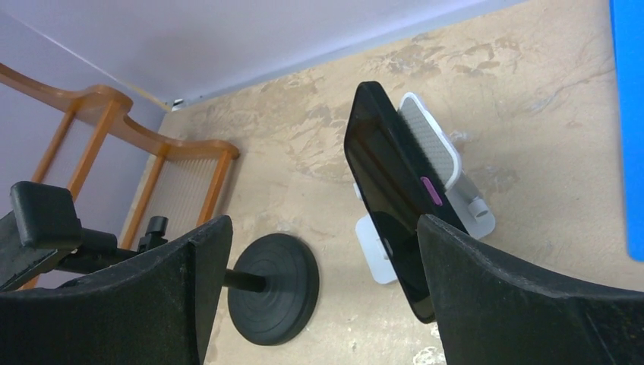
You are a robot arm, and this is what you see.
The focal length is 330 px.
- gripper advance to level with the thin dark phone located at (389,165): 0.056 metres
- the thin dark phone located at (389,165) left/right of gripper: Right
